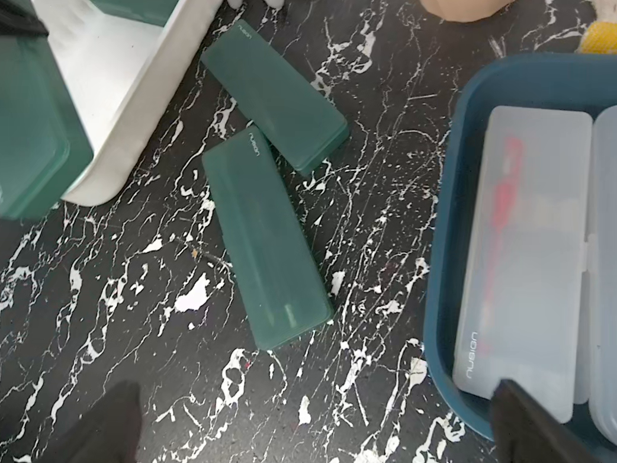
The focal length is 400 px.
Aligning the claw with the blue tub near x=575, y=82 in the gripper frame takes 0.192 metres right and 0.013 metres up.
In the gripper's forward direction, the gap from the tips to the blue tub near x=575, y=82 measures 0.234 metres.
